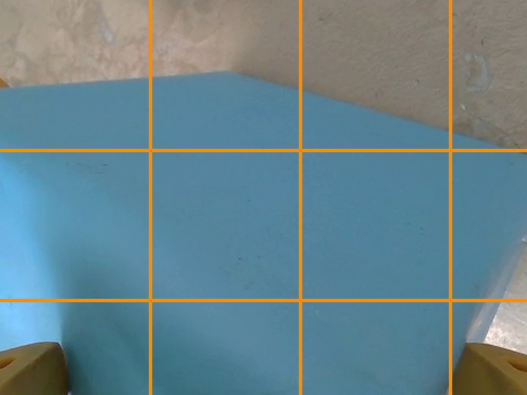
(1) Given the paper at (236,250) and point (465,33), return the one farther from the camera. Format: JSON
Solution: {"value": "point (465,33)"}
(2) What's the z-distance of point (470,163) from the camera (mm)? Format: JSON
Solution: {"value_mm": 144}
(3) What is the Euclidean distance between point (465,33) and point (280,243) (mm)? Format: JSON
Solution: {"value_mm": 134}
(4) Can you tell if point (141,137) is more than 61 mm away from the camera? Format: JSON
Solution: {"value": true}
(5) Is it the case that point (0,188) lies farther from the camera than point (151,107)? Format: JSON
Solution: {"value": false}
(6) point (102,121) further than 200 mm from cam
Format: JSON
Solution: {"value": false}
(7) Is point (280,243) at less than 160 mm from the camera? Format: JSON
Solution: {"value": true}
